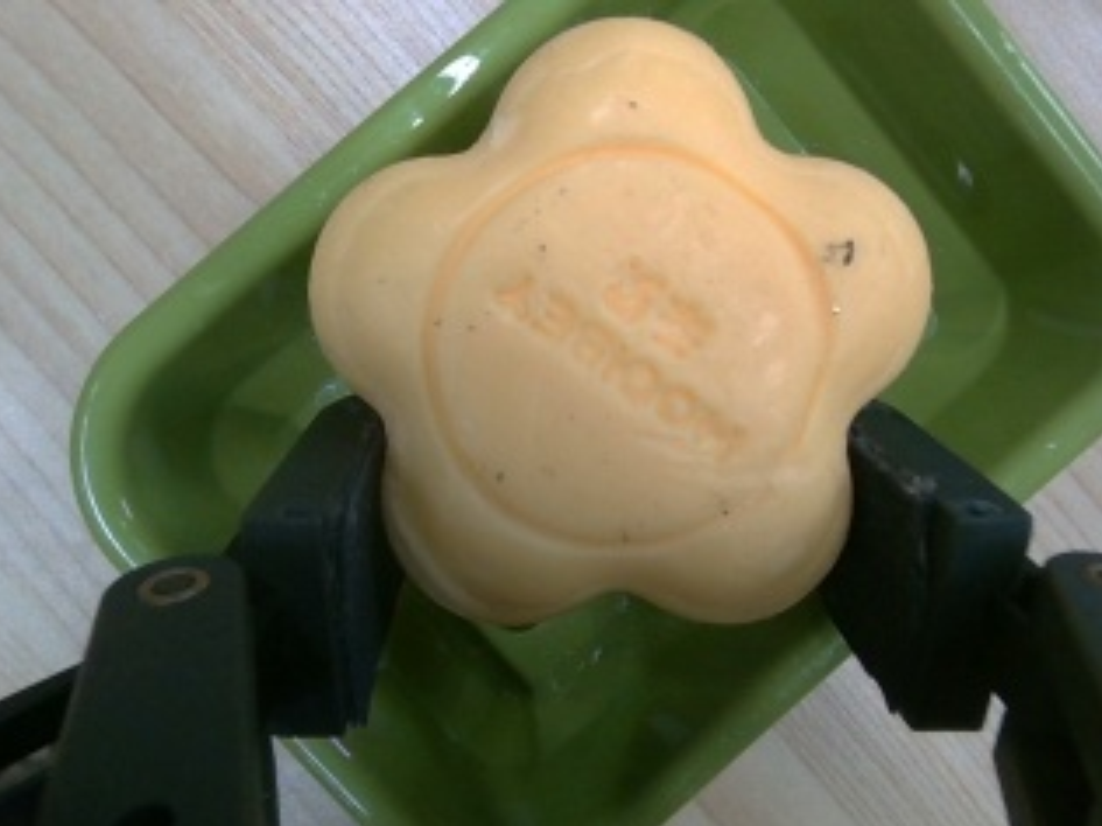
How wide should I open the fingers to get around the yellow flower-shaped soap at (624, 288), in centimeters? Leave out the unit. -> 5.8
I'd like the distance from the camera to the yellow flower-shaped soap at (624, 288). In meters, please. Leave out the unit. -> 0.066
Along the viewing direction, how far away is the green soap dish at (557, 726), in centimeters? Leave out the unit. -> 11.3
